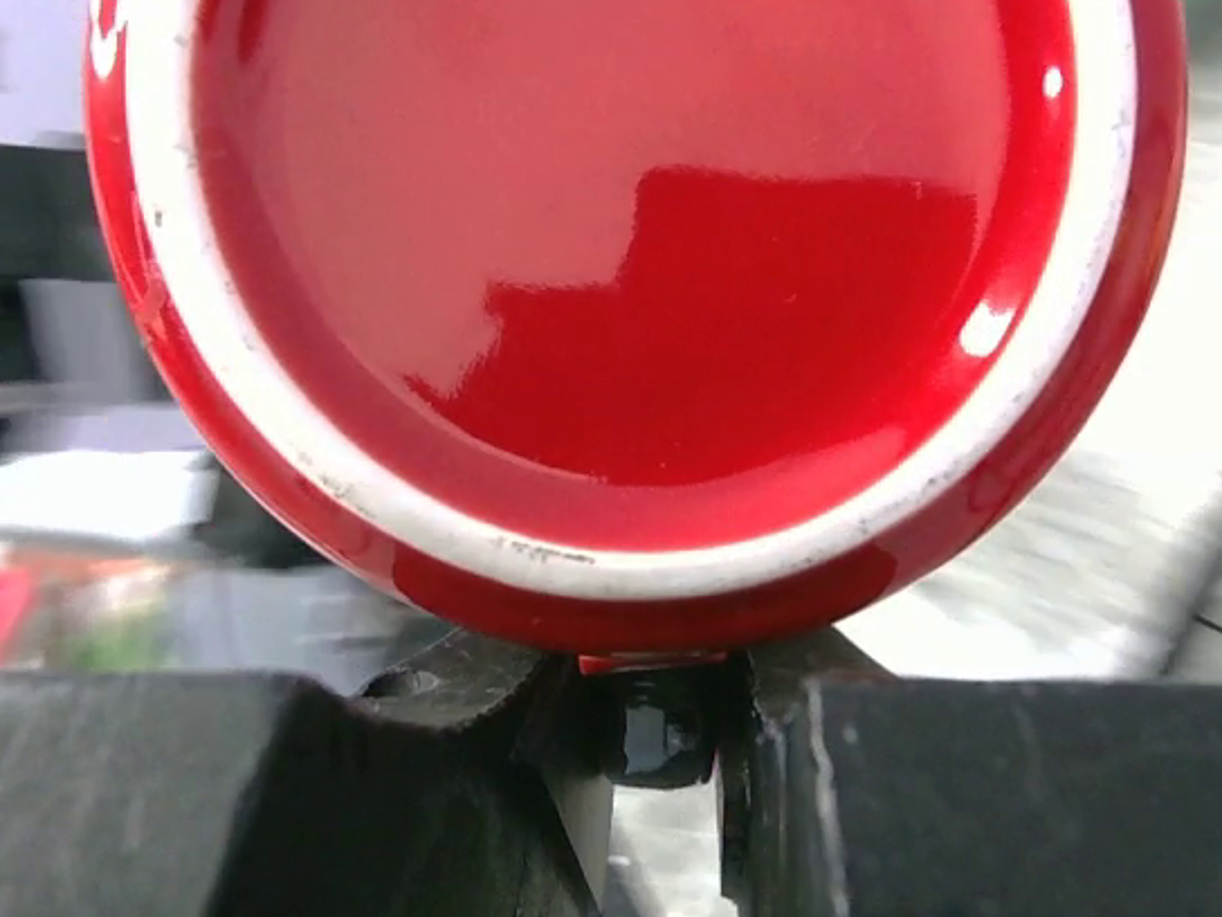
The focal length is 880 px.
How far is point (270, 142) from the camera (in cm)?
7.6
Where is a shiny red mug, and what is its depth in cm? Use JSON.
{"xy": [641, 257], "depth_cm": 8.1}
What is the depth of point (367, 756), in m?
0.042
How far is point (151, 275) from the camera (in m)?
0.073
